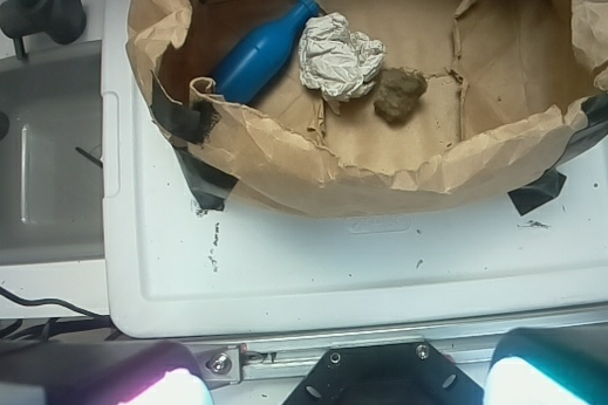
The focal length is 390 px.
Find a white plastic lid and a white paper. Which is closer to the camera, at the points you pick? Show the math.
White plastic lid: at (364, 272), depth: about 28.3 cm
White paper: at (340, 54), depth: about 25.5 cm
Depths: 25.5 < 28.3
Answer: white paper
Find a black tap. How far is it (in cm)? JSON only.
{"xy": [32, 1], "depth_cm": 27.4}
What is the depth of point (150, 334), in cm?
29.0
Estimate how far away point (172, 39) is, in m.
0.178
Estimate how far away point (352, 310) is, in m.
0.282
